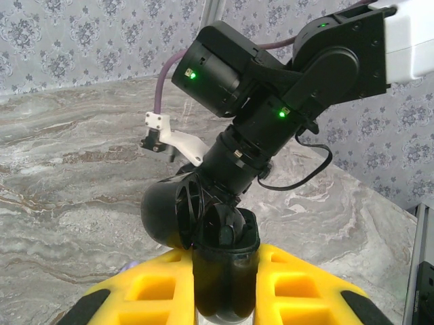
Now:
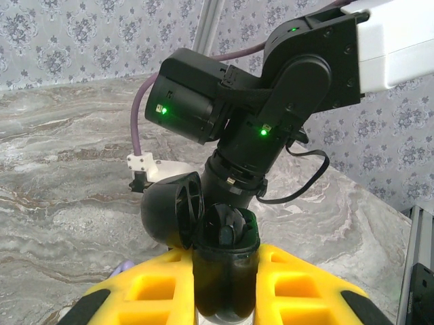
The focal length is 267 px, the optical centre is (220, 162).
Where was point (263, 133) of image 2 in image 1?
moved
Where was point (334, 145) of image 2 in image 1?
[338, 144]
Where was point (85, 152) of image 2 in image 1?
[89, 154]
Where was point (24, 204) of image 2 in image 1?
[31, 207]
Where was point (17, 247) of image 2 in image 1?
[25, 249]
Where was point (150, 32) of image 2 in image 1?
[152, 34]
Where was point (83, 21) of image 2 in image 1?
[86, 25]
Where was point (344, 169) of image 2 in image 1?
[348, 168]
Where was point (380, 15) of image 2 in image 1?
moved
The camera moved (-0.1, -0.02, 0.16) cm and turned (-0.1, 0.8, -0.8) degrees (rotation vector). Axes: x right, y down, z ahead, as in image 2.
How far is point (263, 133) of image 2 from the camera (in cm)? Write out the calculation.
Same point in image 1: it moved, so can't triangulate
Estimated depth: about 22.0 cm
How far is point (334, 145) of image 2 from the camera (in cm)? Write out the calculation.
Same point in image 1: (338, 144)
Lens distortion: small
Corrected for the turn = (338, 144) rotated by (0.1, -0.8, 0.8) degrees = (334, 145)
Shift in x = 334 - 334 = 0 px, too small to triangulate
Estimated depth: about 70.3 cm
